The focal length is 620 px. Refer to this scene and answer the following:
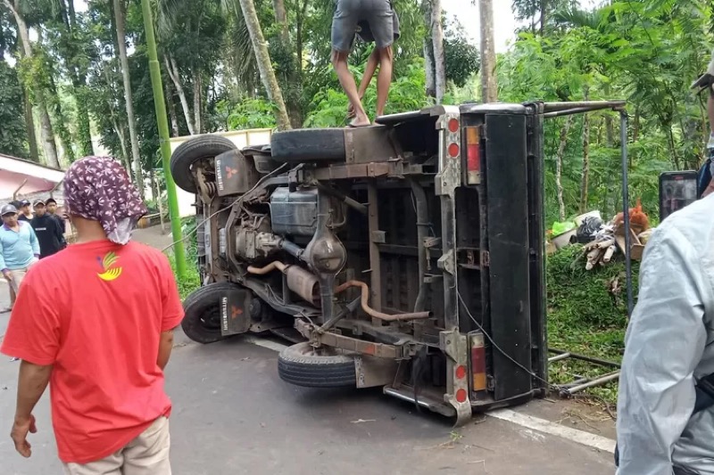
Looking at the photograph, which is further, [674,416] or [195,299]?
[195,299]

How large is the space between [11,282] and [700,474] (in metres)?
10.1

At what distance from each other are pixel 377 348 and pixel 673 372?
3272 millimetres

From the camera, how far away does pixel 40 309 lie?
87.2 inches

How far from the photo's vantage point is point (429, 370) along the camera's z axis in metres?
4.89

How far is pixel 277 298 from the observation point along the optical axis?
660cm

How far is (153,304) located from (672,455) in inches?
75.3

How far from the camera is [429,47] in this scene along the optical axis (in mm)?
14906

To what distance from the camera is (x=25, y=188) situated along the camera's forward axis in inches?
921

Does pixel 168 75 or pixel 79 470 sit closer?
pixel 79 470

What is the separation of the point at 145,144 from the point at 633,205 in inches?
833

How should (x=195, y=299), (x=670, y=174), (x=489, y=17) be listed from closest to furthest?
(x=670, y=174) < (x=195, y=299) < (x=489, y=17)

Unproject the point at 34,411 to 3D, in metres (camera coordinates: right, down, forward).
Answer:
(-2.74, 1.48, 5.25)

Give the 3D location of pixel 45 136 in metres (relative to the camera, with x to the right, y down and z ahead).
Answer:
(-14.59, -4.73, 28.98)

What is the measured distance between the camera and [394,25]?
556 centimetres

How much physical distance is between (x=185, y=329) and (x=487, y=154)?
415 cm

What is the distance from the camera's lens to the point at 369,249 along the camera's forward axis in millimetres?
5578

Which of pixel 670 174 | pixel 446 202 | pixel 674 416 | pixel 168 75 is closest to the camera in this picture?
pixel 674 416

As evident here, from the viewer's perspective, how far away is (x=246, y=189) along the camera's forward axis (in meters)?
7.04

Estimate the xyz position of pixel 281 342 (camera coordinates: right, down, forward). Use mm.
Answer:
(-852, 1190, 6980)

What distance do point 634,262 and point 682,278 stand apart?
18.8 ft

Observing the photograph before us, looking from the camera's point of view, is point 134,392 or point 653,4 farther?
point 653,4

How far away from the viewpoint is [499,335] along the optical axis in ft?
14.3
